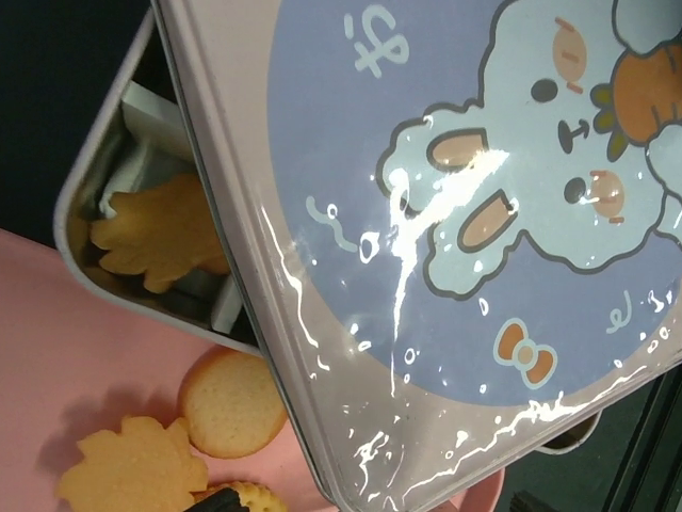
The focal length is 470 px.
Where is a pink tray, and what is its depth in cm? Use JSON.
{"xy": [47, 363], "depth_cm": 14.5}
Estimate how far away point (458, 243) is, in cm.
12.9
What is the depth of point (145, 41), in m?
0.103
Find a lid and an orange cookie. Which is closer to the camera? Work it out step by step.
Lid: at (473, 159), depth ~ 12.9 cm
Orange cookie: at (231, 405), depth ~ 16.2 cm
Depths: 12.9 < 16.2
Answer: lid
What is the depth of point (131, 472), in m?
0.147
